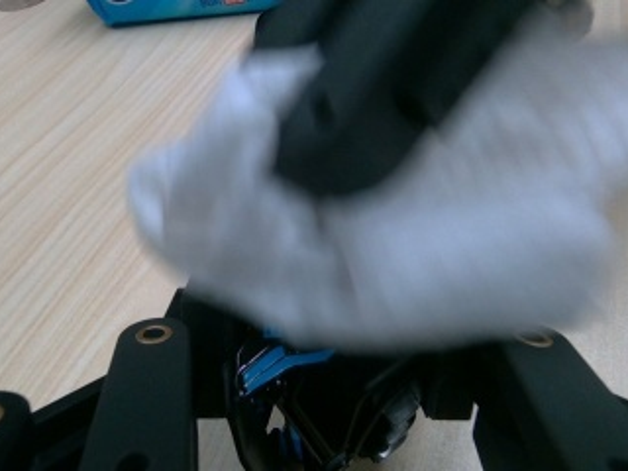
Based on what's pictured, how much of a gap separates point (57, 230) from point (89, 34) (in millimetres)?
173

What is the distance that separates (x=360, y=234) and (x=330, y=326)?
0.015m

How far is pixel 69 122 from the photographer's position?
21.9 centimetres

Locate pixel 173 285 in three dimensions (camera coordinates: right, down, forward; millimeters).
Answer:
(-52, 19, 154)

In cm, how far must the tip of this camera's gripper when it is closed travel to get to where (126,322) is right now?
7.8

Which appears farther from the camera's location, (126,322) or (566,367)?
(126,322)

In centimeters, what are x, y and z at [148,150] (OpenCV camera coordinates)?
(-8.0, -4.1, 20.0)

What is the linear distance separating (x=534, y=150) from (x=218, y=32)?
25.0 cm

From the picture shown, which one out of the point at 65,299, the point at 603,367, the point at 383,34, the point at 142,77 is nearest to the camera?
the point at 383,34

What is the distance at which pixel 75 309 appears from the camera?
15.0cm

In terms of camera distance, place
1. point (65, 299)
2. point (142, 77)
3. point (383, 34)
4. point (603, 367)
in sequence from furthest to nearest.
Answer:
1. point (142, 77)
2. point (65, 299)
3. point (603, 367)
4. point (383, 34)

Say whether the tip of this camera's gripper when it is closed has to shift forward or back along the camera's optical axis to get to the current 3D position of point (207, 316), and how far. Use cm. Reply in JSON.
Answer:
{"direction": "back", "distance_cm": 4.1}

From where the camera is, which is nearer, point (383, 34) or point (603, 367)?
point (383, 34)

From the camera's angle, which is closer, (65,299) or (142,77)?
(65,299)

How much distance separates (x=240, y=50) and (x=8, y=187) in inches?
5.68

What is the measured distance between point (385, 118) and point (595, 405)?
0.045 m

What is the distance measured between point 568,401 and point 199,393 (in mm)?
57

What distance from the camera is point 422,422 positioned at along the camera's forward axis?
4.81 inches

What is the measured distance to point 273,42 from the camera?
0.053m

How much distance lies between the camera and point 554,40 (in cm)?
5.9

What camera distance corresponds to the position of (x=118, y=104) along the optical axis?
0.225 metres

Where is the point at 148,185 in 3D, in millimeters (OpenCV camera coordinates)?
(-24, -7, 59)

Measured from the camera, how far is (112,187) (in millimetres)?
187

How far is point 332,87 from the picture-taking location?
5.1cm

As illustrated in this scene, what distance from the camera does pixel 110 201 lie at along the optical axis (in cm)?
18.2

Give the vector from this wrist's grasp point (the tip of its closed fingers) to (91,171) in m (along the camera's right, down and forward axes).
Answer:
(-0.106, -0.038, 0.081)

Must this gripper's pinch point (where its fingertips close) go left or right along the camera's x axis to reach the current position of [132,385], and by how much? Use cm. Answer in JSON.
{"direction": "left", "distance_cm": 2.5}
